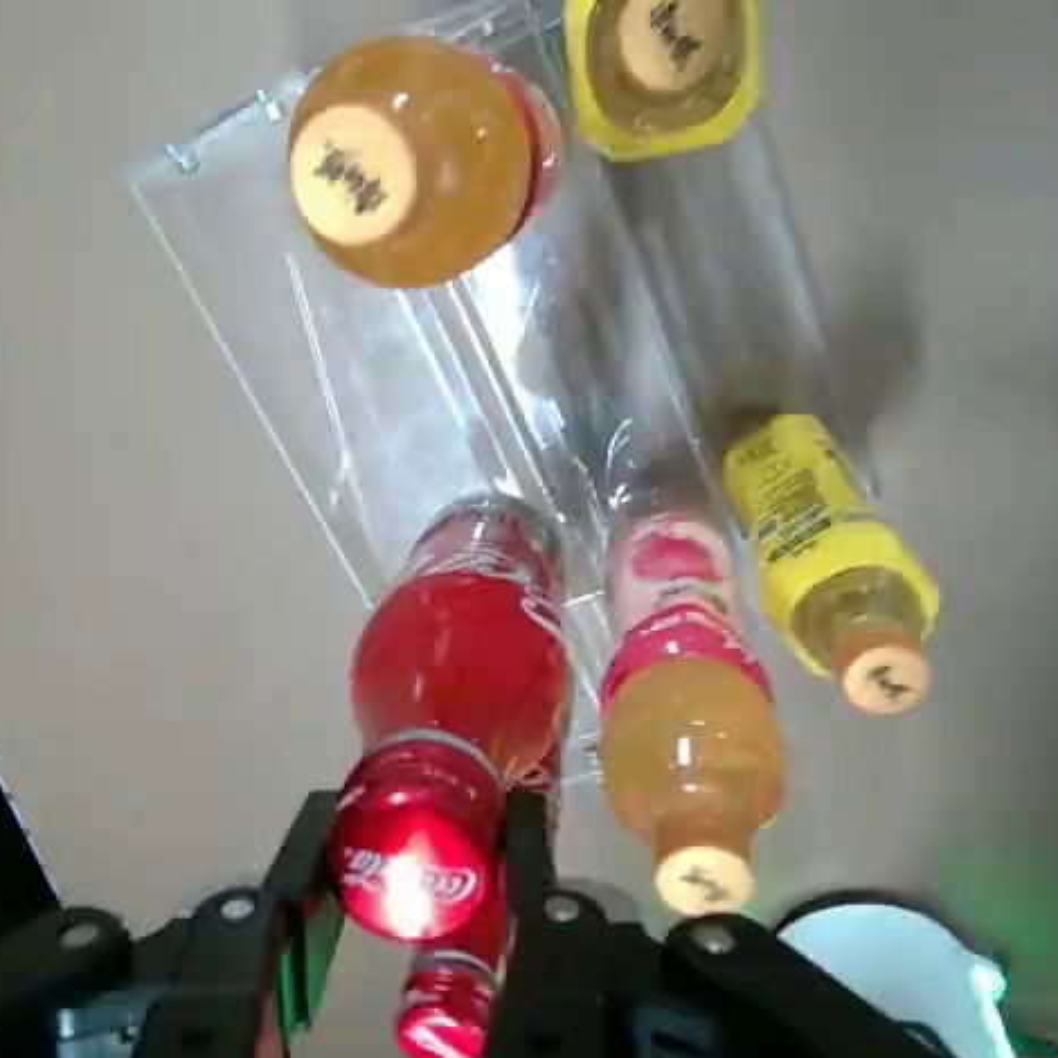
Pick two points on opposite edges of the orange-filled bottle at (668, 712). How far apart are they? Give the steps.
Physical span ≈ 5.9 cm
Edge pixels: (605, 721), (770, 700)
Span in the image = √((770 − 605)² + (721 − 700)²) = 166 px
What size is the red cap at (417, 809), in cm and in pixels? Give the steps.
Physical span ≈ 3.1 cm
Edge pixels: (403, 940), (426, 732)
Span in the image = √((426 − 403)² + (940 − 732)²) = 209 px
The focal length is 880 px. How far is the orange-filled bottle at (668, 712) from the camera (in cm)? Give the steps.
Depth = focal length × physical span / span in the image = 880 × 5.9 / 166 = 31.3 cm
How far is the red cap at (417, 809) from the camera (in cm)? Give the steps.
Depth = focal length × physical span / span in the image = 880 × 3.1 / 209 = 13.1 cm
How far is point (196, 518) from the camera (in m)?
0.581
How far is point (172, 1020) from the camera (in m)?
0.081
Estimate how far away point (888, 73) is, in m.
0.413
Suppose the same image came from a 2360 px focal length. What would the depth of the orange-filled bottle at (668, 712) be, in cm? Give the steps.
Depth = focal length × physical span / span in the image = 2360 × 5.9 / 166 = 83.9 cm
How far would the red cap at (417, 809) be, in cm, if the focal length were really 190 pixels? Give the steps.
Depth = focal length × physical span / span in the image = 190 × 3.1 / 209 = 2.8 cm
